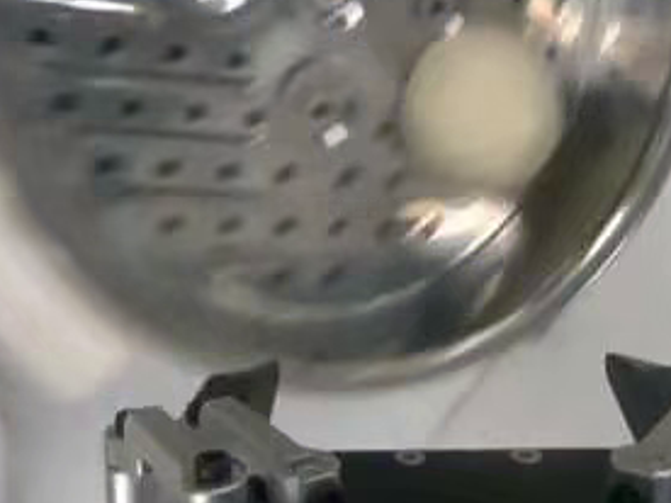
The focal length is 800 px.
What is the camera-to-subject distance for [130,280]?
306 mm

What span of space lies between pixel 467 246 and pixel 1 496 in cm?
29.8

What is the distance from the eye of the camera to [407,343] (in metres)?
0.32

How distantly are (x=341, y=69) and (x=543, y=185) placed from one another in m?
0.10

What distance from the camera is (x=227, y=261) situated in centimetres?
35.2

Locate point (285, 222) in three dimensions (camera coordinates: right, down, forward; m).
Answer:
(-0.021, -0.013, 0.357)

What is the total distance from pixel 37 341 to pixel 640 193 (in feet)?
0.78

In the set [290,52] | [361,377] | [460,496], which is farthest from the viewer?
[290,52]

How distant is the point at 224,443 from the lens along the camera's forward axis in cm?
16.7

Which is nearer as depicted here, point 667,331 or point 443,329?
point 443,329

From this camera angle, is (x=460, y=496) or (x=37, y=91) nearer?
(x=460, y=496)

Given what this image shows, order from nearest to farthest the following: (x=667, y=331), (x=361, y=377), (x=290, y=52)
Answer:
(x=361, y=377) < (x=290, y=52) < (x=667, y=331)

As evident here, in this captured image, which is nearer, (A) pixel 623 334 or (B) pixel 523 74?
(B) pixel 523 74

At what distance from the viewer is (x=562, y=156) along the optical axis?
360 mm

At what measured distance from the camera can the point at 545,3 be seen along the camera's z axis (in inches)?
14.67

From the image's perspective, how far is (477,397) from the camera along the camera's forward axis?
59.9 centimetres

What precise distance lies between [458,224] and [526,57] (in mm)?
83

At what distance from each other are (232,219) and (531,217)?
13.1cm

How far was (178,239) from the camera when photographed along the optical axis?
1.119 feet

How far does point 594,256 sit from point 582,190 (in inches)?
1.35

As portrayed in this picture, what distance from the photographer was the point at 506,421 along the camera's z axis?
615 millimetres

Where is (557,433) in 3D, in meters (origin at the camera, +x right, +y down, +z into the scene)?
(0.178, 0.145, 0.635)

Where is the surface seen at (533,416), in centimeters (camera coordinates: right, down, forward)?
(15.5, 12.9, 62.5)
